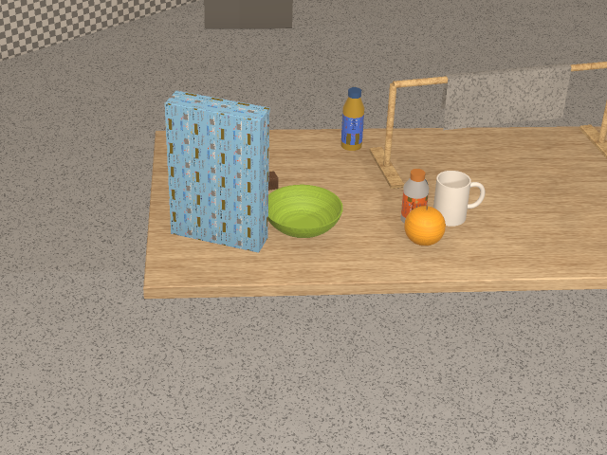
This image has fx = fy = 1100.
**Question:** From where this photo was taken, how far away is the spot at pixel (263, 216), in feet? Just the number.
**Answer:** 7.1

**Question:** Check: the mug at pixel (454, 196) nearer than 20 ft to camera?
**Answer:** Yes

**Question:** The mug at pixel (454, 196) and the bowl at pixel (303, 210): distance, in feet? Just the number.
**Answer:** 1.0

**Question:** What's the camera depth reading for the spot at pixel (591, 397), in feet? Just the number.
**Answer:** 9.9

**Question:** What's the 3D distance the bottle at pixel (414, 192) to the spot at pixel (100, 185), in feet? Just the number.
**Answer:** 6.1

